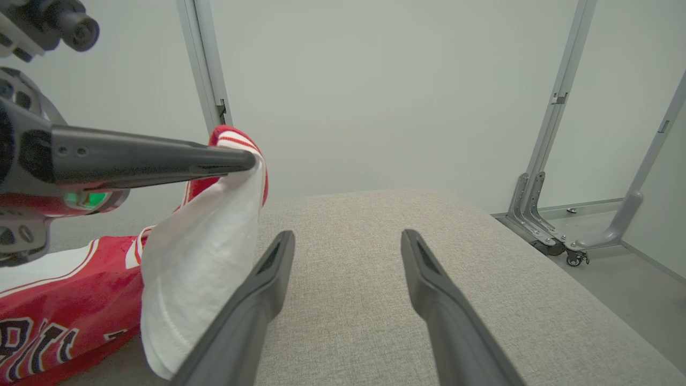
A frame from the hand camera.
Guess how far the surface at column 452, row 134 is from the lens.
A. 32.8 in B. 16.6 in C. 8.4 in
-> A.
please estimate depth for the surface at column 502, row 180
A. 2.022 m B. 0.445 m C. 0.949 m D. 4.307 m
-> C.
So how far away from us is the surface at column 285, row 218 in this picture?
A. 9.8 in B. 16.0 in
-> B.
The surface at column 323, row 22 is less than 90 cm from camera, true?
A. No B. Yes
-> B.
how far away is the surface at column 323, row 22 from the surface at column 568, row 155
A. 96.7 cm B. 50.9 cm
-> A.
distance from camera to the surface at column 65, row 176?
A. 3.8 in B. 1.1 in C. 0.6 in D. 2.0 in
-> A.
